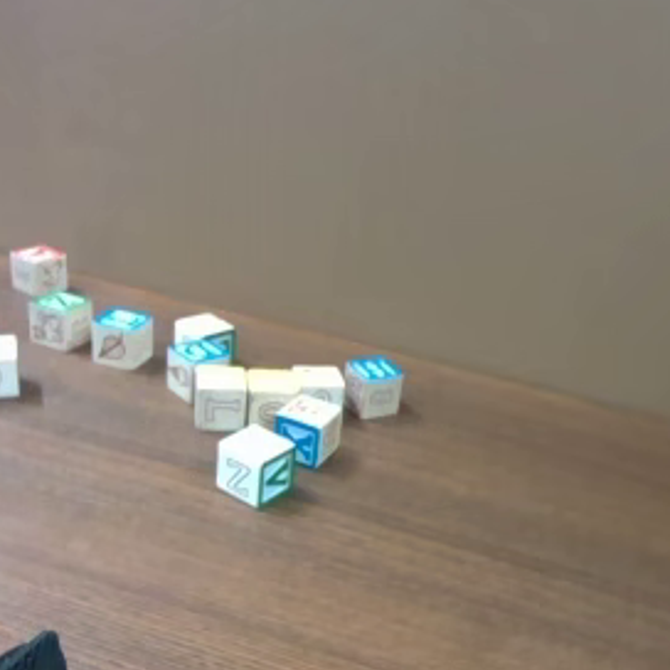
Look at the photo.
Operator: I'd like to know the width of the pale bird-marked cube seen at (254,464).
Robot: About 1.6 inches
